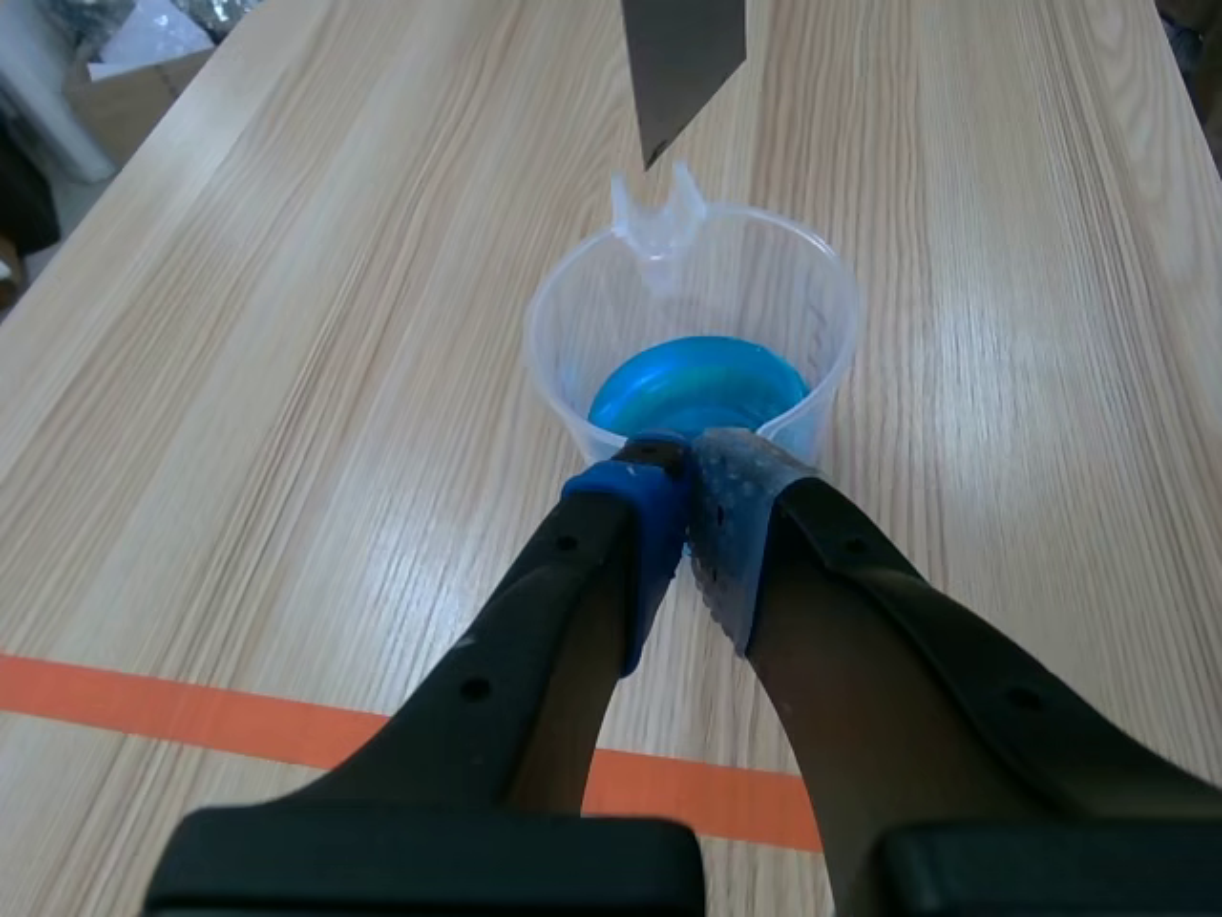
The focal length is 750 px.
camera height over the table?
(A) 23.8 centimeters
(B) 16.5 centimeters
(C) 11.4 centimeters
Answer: (A) 23.8 centimeters
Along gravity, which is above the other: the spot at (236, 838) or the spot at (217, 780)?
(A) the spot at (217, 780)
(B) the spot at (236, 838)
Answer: (B) the spot at (236, 838)
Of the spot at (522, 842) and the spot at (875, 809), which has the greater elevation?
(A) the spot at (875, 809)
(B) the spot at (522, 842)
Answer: (B) the spot at (522, 842)
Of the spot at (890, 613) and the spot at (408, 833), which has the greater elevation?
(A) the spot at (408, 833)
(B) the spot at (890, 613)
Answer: (A) the spot at (408, 833)
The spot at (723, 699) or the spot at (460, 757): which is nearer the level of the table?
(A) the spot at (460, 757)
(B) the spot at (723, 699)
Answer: (B) the spot at (723, 699)
